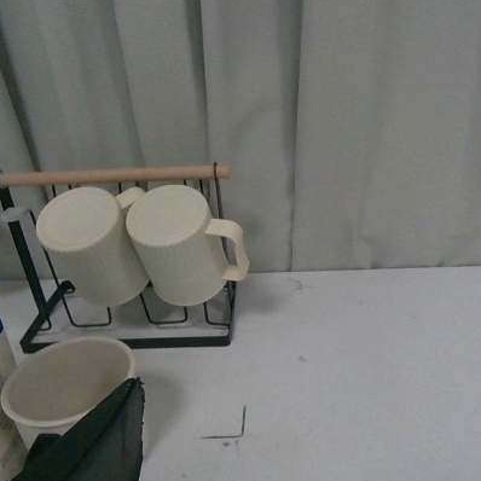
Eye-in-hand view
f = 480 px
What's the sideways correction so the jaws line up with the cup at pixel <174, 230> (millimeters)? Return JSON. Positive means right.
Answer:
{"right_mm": -101}
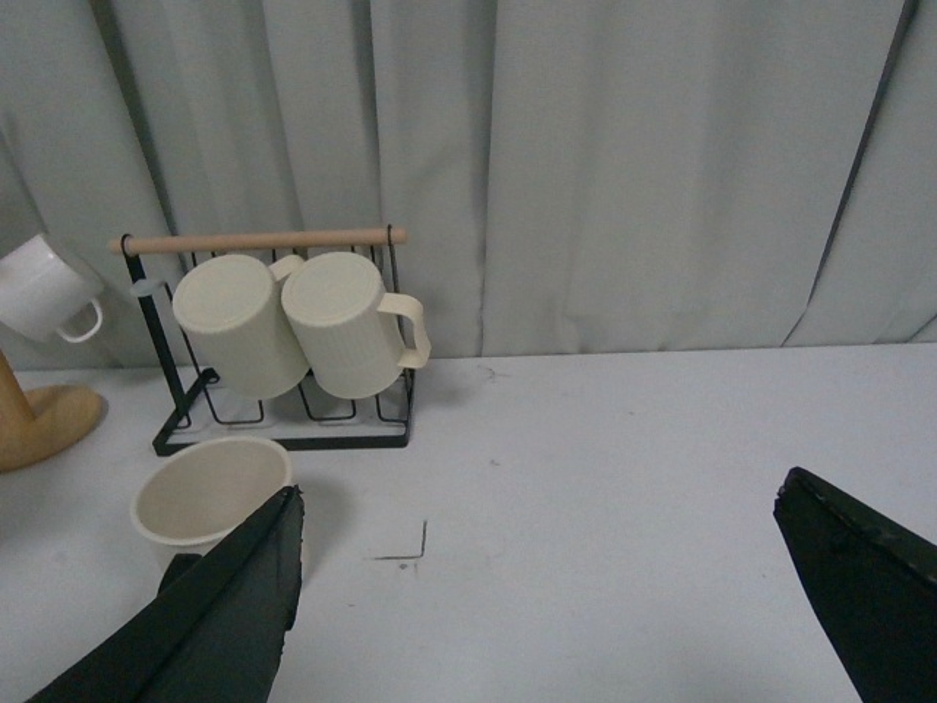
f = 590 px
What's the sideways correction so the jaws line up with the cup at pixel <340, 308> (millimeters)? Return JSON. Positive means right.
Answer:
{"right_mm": -101}
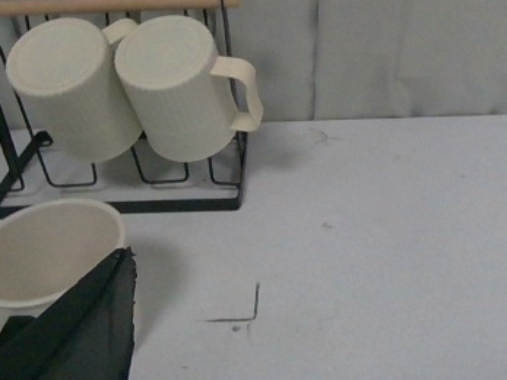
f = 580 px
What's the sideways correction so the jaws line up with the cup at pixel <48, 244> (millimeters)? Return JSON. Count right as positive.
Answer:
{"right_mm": -184}
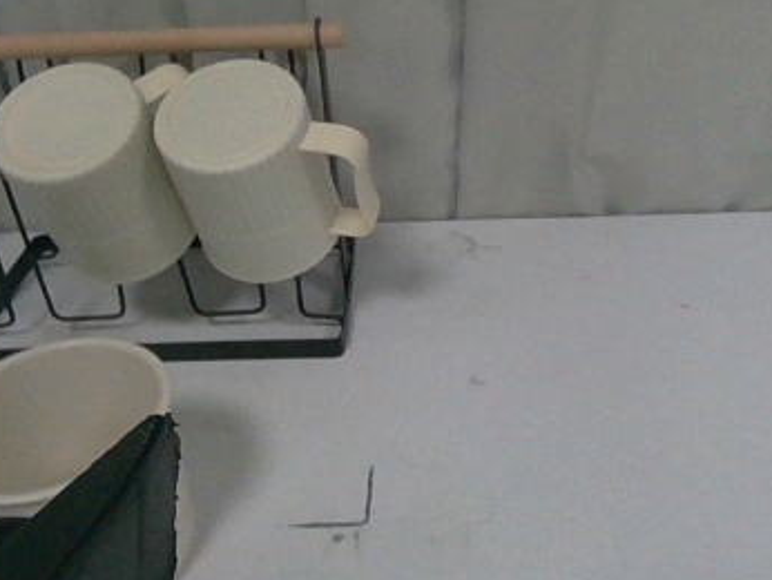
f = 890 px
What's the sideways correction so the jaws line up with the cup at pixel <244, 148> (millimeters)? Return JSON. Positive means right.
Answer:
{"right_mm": -97}
